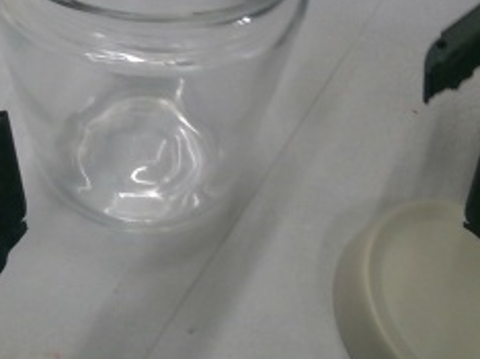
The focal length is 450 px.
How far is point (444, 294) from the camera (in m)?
0.158
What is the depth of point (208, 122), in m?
0.208
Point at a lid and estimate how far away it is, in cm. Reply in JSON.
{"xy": [460, 349], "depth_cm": 14.7}
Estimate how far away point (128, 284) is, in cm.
15.9
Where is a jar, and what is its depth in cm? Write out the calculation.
Location: (142, 105)
Edge pixels: (13, 75), (280, 75)
Apparent size = 280 - 13 = 267 px
Physical size ~ 13.0 cm
Distance from the camera = focal length * physical size / apparent size = 450 * 13.0 / 267 = 21.9 cm
